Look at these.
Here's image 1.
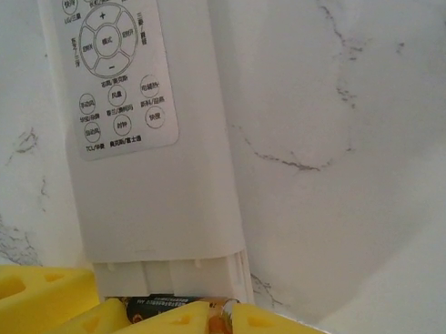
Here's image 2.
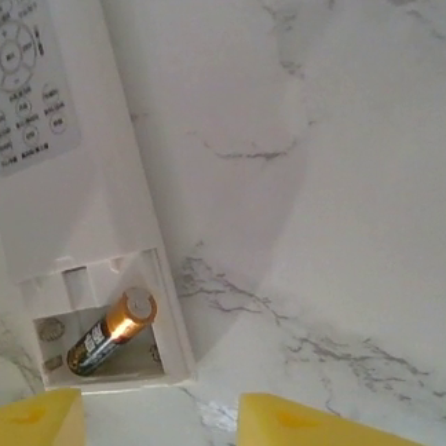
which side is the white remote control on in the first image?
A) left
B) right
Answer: A
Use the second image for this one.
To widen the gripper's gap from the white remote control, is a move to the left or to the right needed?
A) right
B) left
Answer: A
